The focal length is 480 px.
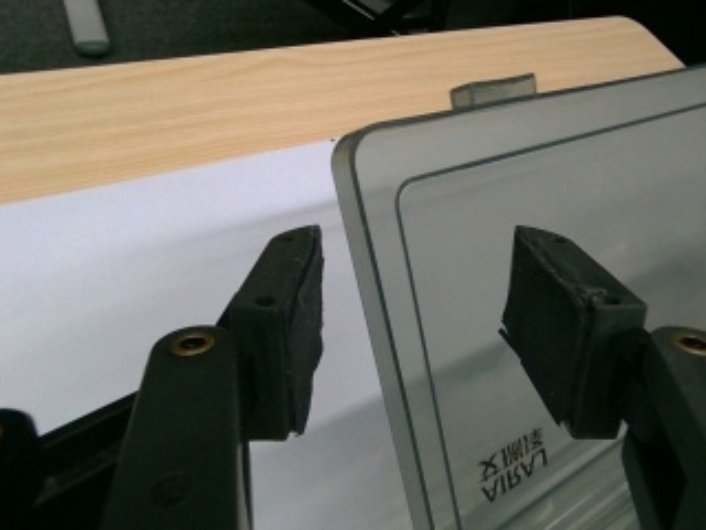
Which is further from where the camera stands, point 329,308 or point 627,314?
point 329,308

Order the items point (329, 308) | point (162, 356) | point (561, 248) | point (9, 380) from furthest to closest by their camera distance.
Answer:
point (329, 308)
point (9, 380)
point (561, 248)
point (162, 356)

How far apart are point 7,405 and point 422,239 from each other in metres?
0.147

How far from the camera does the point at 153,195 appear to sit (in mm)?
214

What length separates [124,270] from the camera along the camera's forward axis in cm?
19.4

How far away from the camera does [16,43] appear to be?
107.3cm

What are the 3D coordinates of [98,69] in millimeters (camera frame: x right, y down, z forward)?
(-139, -107, 271)

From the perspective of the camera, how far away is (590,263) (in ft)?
0.284

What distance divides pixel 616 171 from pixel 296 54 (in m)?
0.233

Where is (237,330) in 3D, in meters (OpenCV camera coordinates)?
(-0.019, 0.011, 0.079)

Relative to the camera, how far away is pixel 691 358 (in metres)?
0.066

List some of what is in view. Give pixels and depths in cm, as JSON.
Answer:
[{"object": "lid", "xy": [601, 188], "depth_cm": 14.4}]

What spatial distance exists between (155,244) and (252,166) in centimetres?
6.0

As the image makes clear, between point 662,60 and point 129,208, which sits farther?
point 662,60

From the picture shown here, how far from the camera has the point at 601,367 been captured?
77 millimetres

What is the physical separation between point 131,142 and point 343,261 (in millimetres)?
128

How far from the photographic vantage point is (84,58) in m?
1.095

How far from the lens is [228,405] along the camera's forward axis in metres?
0.062
